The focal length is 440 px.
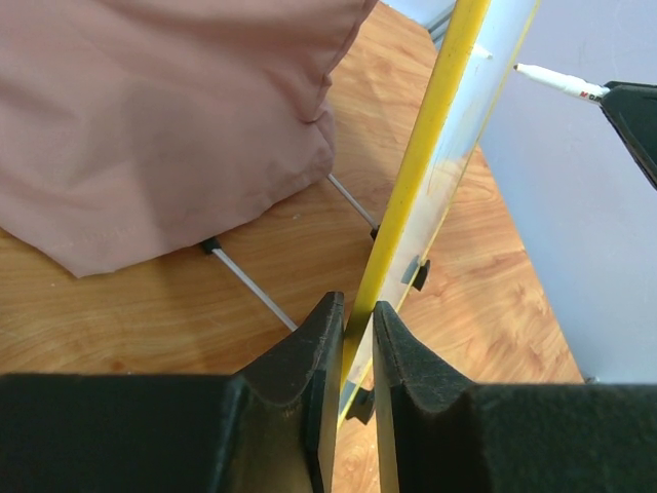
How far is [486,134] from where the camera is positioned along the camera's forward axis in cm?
81.8

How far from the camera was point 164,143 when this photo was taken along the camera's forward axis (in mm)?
259

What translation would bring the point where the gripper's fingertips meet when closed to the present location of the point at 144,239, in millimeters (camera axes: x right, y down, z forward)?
(-109, -24, 97)

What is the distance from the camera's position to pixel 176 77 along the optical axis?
0.265 meters

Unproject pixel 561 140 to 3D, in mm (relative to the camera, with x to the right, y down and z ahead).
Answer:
(402, -184, 738)

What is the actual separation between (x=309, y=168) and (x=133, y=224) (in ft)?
0.525

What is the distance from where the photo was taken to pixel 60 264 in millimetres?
219

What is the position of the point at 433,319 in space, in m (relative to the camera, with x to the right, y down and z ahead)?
(0.108, 0.075, 0.445)

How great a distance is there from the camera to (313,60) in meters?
0.314

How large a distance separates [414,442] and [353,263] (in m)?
0.337

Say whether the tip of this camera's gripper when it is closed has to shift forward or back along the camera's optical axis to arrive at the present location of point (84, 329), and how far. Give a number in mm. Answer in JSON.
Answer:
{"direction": "forward", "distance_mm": 72}

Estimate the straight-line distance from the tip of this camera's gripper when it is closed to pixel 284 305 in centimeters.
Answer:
17.2

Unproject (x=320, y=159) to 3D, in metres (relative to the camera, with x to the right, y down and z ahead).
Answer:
(-0.006, -0.073, 0.378)

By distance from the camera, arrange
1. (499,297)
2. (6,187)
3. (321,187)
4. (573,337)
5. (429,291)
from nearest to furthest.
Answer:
1. (6,187)
2. (321,187)
3. (429,291)
4. (499,297)
5. (573,337)

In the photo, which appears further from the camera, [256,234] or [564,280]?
[564,280]

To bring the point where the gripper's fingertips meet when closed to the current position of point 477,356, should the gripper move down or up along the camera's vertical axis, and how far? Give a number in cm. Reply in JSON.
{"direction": "down", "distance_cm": 10.2}

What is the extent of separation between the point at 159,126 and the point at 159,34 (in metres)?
0.053

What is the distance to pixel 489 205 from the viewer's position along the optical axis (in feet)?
2.264

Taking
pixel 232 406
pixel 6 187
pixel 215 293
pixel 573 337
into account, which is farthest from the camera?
pixel 573 337

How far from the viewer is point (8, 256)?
0.212 metres

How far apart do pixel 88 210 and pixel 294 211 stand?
0.528 ft

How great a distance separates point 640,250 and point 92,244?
76.7 cm

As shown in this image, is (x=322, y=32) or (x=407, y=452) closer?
(x=407, y=452)

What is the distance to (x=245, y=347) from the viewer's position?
0.918 feet

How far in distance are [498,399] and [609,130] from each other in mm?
819

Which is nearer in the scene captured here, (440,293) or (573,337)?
(440,293)

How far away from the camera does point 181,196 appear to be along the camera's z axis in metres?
0.268
